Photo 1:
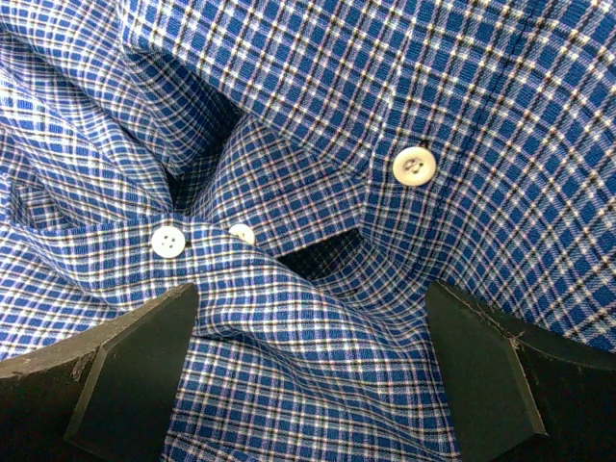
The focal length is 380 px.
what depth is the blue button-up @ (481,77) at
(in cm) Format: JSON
{"answer_cm": 10.5}
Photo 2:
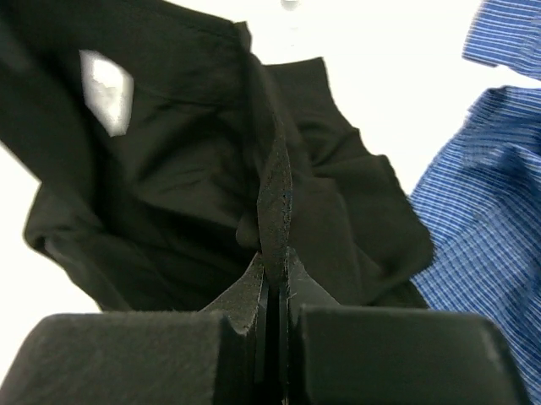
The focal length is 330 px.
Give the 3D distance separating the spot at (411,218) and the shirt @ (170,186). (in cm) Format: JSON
{"answer_cm": 20.6}
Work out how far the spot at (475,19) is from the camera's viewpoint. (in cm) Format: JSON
{"answer_cm": 36.8}
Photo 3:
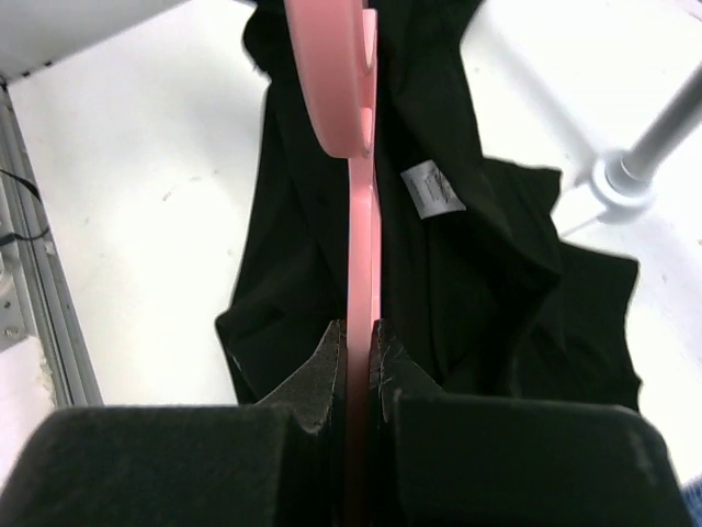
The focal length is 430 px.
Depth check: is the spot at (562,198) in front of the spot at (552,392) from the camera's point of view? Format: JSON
{"answer": false}
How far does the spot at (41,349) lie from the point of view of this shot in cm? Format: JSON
{"answer_cm": 37.0}
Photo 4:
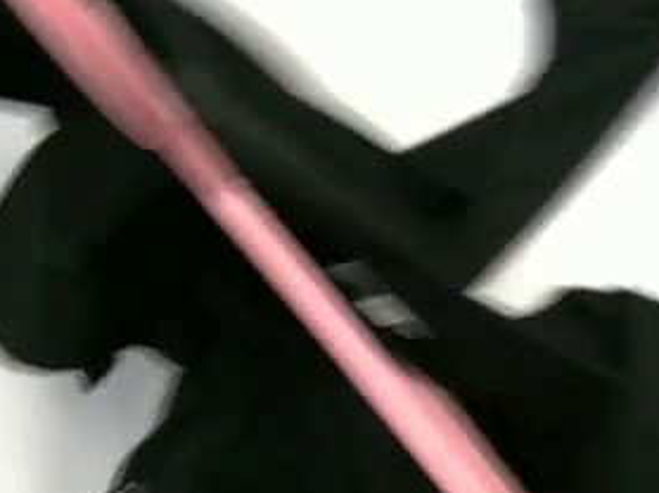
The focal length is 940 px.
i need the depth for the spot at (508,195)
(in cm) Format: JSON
{"answer_cm": 48.8}
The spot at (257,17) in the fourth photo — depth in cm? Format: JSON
{"answer_cm": 62.2}
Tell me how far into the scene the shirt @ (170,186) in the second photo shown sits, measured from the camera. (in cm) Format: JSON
{"answer_cm": 27.3}
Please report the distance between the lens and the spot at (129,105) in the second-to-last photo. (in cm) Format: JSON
{"answer_cm": 47.6}
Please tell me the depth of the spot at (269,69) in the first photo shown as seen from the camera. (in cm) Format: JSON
{"answer_cm": 11.9}
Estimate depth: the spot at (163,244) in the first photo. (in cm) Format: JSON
{"answer_cm": 15.4}
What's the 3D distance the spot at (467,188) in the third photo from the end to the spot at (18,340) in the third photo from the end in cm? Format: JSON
{"answer_cm": 42.5}
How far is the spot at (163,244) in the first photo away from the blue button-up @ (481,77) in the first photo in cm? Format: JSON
{"answer_cm": 12.9}
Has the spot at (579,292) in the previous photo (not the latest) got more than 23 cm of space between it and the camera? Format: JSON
{"answer": true}
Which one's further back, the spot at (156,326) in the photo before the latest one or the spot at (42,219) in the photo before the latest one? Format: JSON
{"answer": "spot at (42,219) in the photo before the latest one"}
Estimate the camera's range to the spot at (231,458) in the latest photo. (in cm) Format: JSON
{"answer_cm": 37.3}
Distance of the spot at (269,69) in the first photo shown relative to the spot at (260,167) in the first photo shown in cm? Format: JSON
{"answer_cm": 4.5}
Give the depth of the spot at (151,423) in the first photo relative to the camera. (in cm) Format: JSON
{"answer_cm": 10.7}
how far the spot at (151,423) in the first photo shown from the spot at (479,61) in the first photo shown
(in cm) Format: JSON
{"answer_cm": 13.7}
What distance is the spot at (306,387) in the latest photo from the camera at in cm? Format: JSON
{"answer_cm": 38.7}
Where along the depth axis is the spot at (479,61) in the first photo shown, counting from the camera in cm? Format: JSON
{"answer_cm": 10.4}
